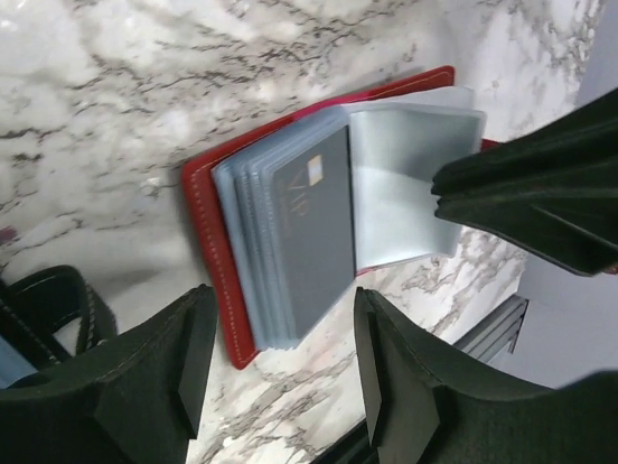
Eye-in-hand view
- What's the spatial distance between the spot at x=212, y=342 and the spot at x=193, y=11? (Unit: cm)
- 10.6 cm
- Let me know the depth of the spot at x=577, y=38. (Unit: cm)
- 43.9 cm
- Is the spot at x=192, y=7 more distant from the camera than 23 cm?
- no
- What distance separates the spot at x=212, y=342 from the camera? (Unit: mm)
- 141 mm
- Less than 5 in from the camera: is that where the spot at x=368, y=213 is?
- no
